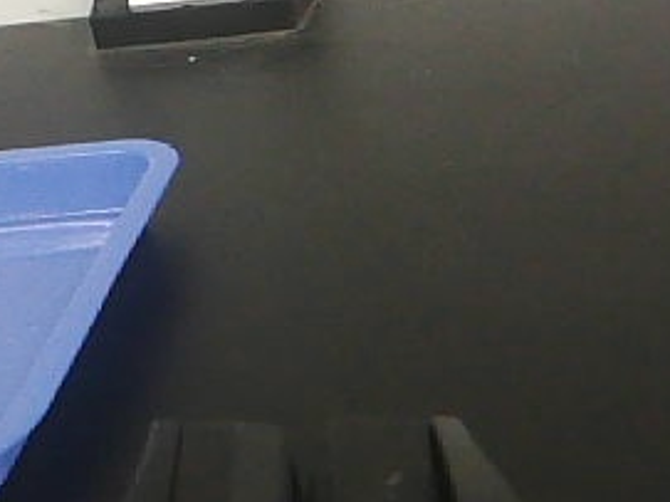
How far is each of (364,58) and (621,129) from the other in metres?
0.188

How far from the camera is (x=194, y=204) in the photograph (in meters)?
0.572

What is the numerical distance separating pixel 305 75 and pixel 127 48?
0.536 ft

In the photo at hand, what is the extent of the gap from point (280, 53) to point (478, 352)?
1.158ft

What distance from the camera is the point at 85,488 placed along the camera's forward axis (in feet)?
1.306

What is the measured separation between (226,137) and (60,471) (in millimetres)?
270

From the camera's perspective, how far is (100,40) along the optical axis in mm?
817

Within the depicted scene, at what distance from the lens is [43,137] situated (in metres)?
0.684

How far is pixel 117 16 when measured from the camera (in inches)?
32.33

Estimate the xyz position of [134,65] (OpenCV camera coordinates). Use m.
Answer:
(-0.126, -0.117, 0.768)

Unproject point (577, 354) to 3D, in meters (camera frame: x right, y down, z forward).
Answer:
(0.082, 0.035, 0.422)

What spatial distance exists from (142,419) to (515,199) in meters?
0.194

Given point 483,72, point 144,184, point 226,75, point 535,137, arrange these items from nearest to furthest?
point 144,184 < point 535,137 < point 483,72 < point 226,75

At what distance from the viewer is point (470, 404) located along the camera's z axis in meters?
0.408

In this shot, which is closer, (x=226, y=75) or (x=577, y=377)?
(x=577, y=377)

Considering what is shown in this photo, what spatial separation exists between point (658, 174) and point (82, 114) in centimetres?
33.9

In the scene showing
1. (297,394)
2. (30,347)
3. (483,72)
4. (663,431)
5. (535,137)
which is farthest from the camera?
(483,72)

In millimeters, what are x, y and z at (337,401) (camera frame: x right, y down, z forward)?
(1, 51, 419)

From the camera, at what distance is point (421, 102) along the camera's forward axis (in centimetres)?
63.8

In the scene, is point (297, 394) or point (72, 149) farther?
point (72, 149)

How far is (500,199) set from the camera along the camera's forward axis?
53.0 cm

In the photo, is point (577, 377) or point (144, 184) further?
point (144, 184)

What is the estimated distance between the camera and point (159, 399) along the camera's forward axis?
436mm
